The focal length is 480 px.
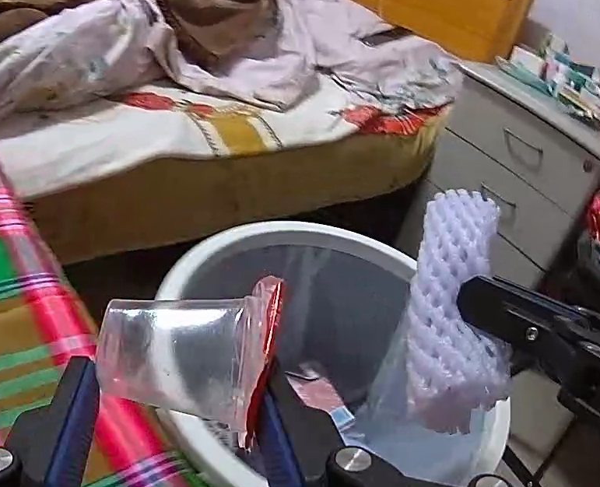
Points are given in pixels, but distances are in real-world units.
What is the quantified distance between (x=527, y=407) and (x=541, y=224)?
1.428 ft

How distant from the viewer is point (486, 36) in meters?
1.233

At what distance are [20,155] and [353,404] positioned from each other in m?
0.506

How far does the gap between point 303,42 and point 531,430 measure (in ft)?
3.447

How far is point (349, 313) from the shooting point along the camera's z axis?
0.405 meters

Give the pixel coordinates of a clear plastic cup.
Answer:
[174,357]

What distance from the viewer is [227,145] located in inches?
29.03

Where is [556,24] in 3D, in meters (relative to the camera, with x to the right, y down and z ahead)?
(0.797, -0.614, 1.158)

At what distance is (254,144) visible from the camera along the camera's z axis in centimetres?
77.2

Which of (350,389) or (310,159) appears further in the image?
(310,159)

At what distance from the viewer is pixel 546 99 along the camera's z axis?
99.8 cm

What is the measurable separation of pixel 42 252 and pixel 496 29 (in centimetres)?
134.8

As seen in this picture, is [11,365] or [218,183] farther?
[218,183]

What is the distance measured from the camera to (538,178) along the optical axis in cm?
93.2

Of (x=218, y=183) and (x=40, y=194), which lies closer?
(x=40, y=194)

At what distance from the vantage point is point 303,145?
2.731 ft

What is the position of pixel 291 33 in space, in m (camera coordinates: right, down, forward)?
(0.000, -0.502, 1.083)

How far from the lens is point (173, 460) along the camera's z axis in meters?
0.202
